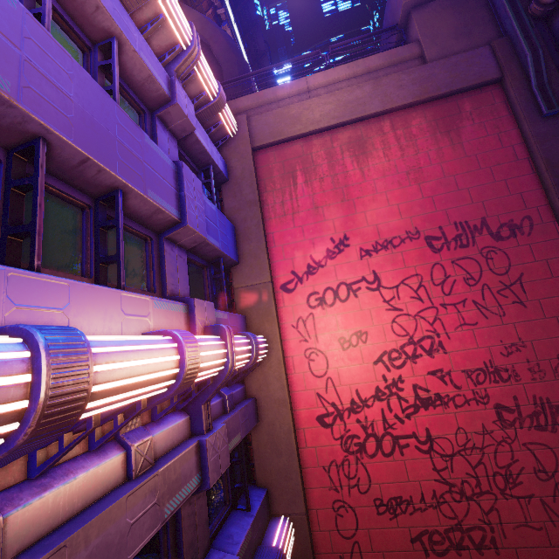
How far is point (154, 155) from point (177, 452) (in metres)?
5.07

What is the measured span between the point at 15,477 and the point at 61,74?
4.38 m

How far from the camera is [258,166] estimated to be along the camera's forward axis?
32.4ft

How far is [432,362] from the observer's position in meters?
7.59

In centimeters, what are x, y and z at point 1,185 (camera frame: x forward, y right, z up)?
(299, -298, 101)

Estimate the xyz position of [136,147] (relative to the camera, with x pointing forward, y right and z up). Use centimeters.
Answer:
(464, -237, 220)

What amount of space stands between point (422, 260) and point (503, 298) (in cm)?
224

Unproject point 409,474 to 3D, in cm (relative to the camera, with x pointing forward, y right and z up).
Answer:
(721, 335, -504)

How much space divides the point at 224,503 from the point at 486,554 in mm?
6302

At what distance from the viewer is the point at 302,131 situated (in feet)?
31.2

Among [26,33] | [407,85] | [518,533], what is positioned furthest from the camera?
[407,85]

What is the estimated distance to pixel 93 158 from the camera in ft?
12.0

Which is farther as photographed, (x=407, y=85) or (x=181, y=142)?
(x=407, y=85)

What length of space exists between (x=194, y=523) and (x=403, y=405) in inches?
219

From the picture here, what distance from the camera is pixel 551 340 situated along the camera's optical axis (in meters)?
7.14

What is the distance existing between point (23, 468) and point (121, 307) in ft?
5.81

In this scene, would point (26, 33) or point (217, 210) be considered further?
point (217, 210)

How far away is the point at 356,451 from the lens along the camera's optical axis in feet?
24.8

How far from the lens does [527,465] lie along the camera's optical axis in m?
6.76

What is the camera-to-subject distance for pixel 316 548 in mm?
7316

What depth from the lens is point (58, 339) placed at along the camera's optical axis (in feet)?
6.93

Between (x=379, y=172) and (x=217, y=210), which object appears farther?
(x=379, y=172)

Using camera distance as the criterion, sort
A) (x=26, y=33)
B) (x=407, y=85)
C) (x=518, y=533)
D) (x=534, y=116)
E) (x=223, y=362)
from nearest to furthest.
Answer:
1. (x=26, y=33)
2. (x=223, y=362)
3. (x=518, y=533)
4. (x=534, y=116)
5. (x=407, y=85)
